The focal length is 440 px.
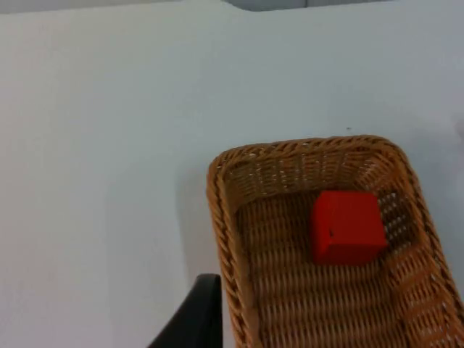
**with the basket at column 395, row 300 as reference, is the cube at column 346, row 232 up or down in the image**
up

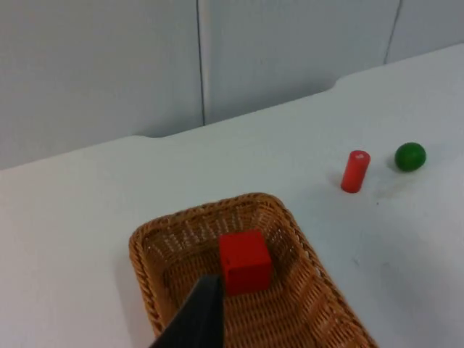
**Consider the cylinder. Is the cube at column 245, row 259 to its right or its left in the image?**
left

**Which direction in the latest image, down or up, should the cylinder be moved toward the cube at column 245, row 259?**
down

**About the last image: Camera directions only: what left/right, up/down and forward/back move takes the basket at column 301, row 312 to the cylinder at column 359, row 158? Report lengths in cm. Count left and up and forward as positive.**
(-9.8, 17.4, 12.1)

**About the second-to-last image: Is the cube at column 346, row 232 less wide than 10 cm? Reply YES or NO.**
YES

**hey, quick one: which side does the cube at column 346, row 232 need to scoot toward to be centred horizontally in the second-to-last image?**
left

